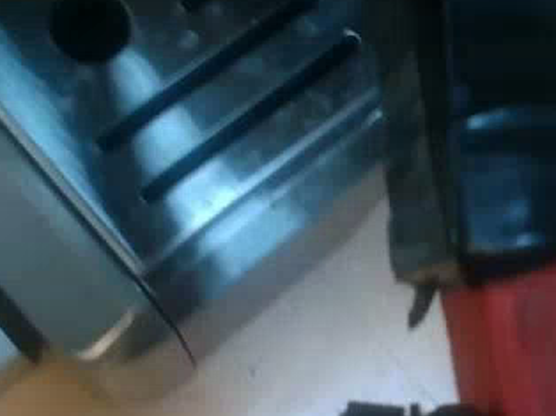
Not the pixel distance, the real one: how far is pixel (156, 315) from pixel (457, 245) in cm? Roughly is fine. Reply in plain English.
The distance from pixel (156, 315) to pixel (457, 245) is 15 centimetres.
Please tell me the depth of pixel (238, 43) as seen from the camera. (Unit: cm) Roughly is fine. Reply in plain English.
Pixel (238, 43) is at a depth of 26 centimetres.
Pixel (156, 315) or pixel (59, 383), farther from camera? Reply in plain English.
Given pixel (156, 315) and pixel (59, 383), the farther one from the lens is pixel (59, 383).
